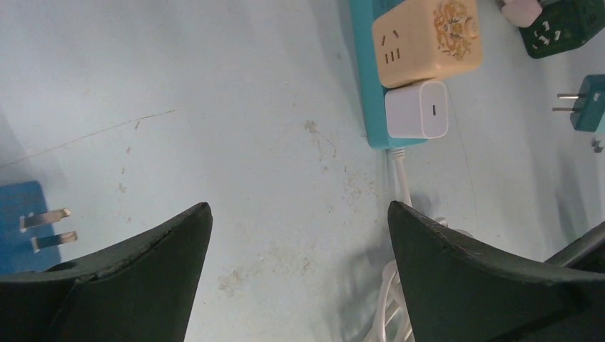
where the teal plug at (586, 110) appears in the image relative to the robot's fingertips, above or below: above
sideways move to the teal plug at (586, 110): 224 millimetres right
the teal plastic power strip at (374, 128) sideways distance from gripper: 67 millimetres right
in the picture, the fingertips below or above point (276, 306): above
